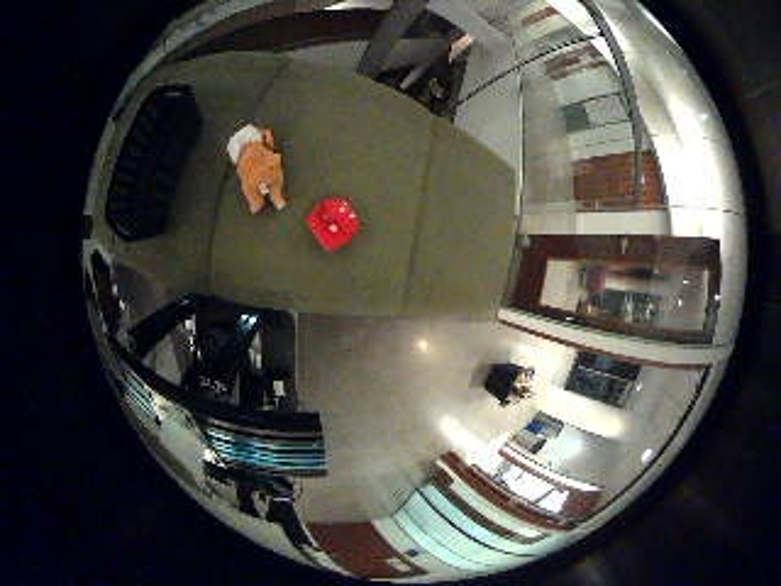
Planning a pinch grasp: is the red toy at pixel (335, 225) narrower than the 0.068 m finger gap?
No.

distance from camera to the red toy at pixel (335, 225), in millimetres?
399 mm.

